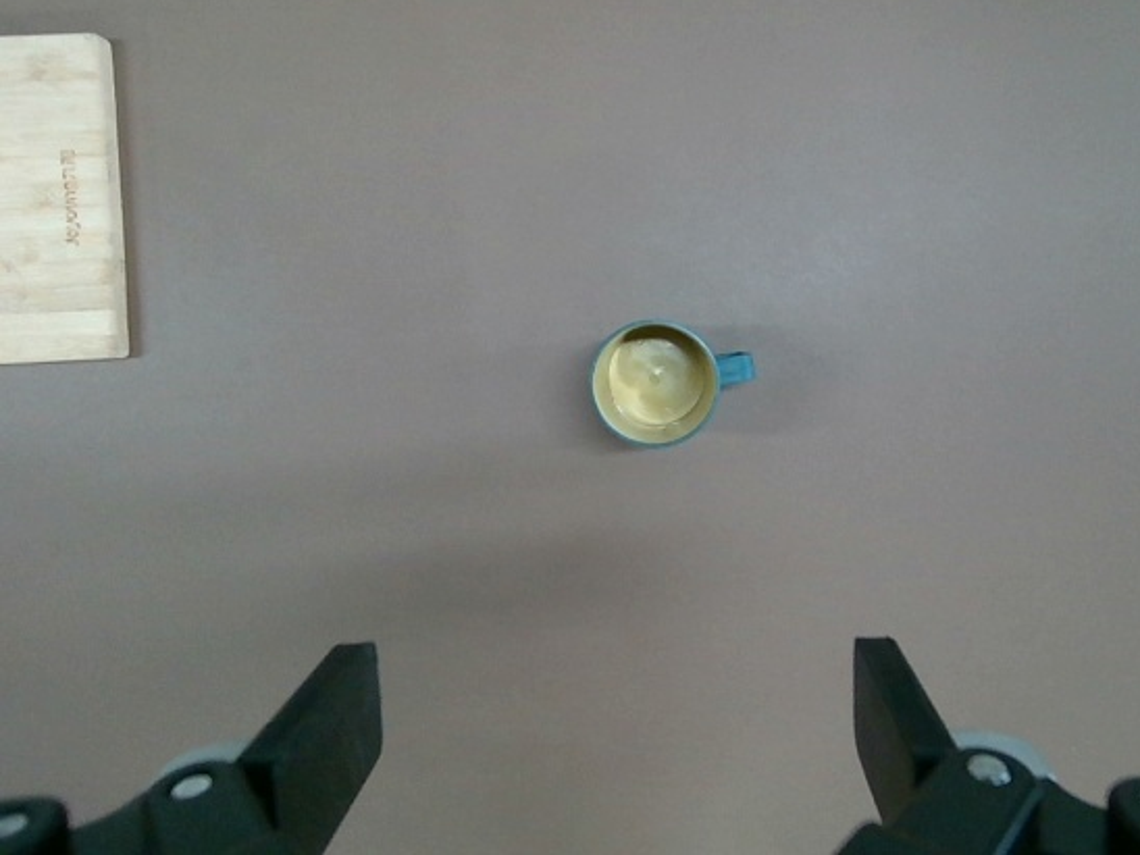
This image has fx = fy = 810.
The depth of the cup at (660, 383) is 0.585 meters.
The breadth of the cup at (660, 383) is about 0.090 meters.
